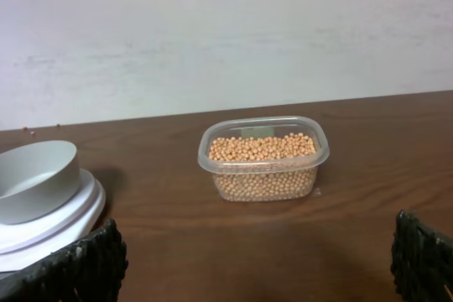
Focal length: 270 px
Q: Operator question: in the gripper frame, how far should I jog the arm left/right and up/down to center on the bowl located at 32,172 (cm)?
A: The in-plane displacement from the gripper axis to the bowl located at 32,172 amounts to 29.4 cm left and 10.5 cm down.
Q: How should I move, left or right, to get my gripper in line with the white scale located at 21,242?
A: Left!
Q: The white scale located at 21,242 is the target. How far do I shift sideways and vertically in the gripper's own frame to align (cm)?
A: It's 24.2 cm left and 13.5 cm down in the gripper's frame.
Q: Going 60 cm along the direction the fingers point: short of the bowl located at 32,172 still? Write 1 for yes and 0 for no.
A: 0
